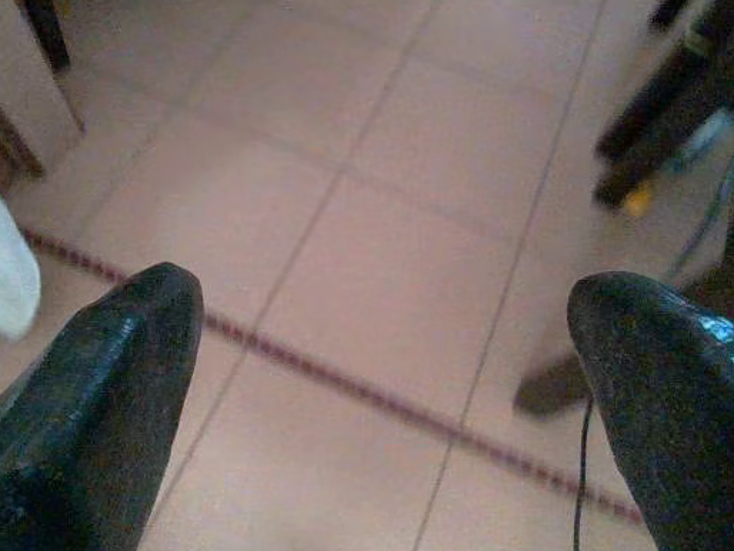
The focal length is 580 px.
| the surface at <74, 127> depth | 0.83 m. |
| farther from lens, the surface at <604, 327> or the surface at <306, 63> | The surface at <306, 63>. |
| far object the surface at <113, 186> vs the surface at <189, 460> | The surface at <113, 186>. |
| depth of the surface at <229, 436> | 0.70 m. |
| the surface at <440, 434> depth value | 0.73 m. |
